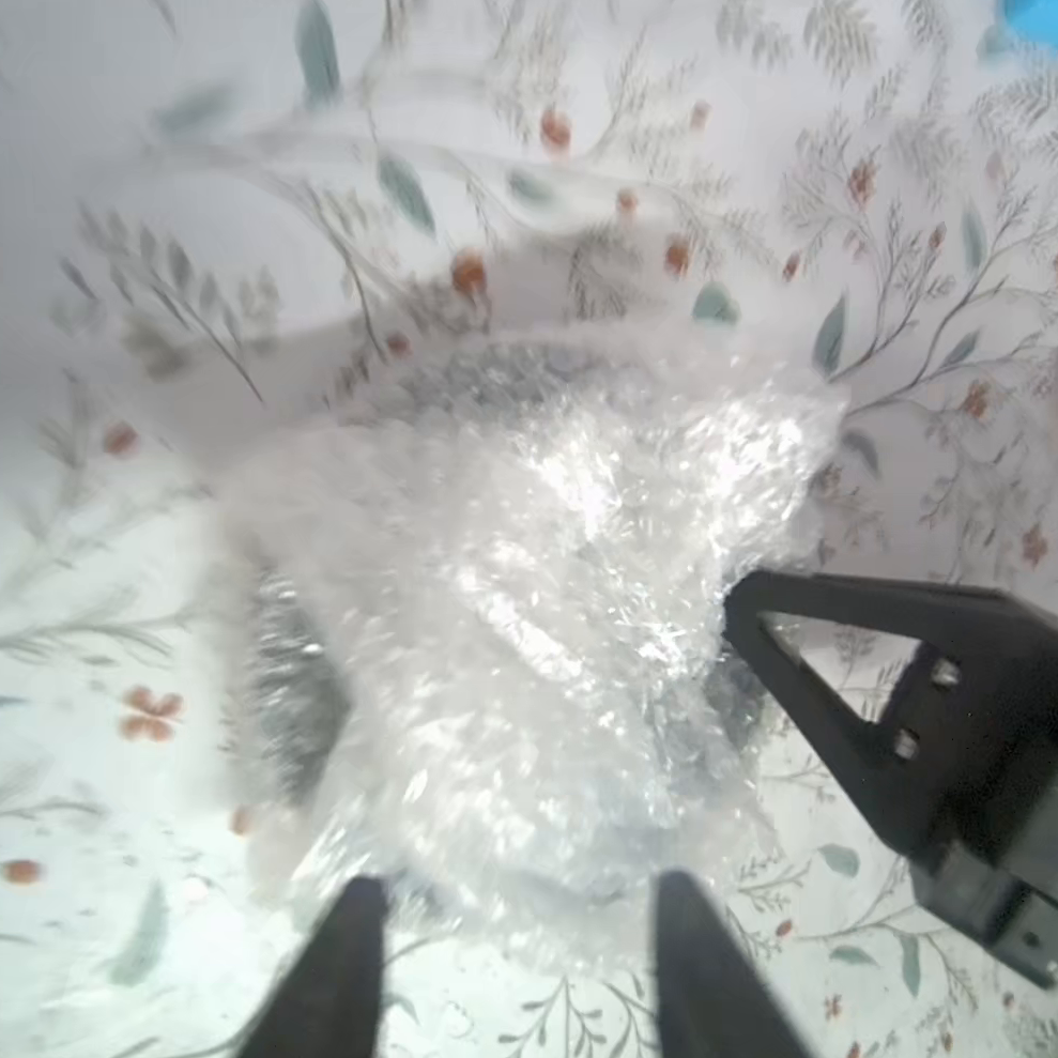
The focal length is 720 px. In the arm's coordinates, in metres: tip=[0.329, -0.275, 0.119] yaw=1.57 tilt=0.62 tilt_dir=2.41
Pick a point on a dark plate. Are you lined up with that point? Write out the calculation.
Dark plate: pixel (287, 698)
Spot straight below the gripper: (403, 737)
Offset right in the image ≈ -0.023 m
Offset up in the image ≈ 0.004 m
Image right, in the arm's axes = (cos(yaw), sin(yaw)) = (cos(1.57), sin(1.57)) = (0.001, 1.000)
Image up, in the arm's axes = (-sin(yaw), cos(yaw)) = (-1.000, 0.001)
Move = offset right · image right + offset up · image up = -0.023 · (0.001, 1.000) + 0.004 · (-1.000, 0.001) = (-0.004, -0.023) m
Target = tip + move = (0.329, -0.275) + (-0.004, -0.023) = (0.325, -0.298) m
Length of the move = √((-0.004)² + (-0.023)²) = 0.023 m
Lined up (within 0.02 m)? 0.023 ≥ 0.02, so no
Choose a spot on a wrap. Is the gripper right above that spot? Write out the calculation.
Wrap: pixel (535, 626)
Spot straight below the gripper: (403, 737)
Offset right in the image ≈ 0.031 m
Offset up in the image ≈ 0.021 m
Image right, in the arm's axes = (cos(yaw), sin(yaw)) = (cos(1.57), sin(1.57)) = (0.001, 1.000)
Image up, in the arm's axes = (-sin(yaw), cos(yaw)) = (-1.000, 0.001)
Move = offset right · image right + offset up · image up = 0.031 · (0.001, 1.000) + 0.021 · (-1.000, 0.001) = (-0.021, 0.031) m
Target = tip + move = (0.329, -0.275) + (-0.021, 0.031) = (0.308, -0.244) m
Length of the move = √((-0.021)² + 0.031²) = 0.037 m
Lined up (within 0.02 m)? 0.037 ≥ 0.02, so no
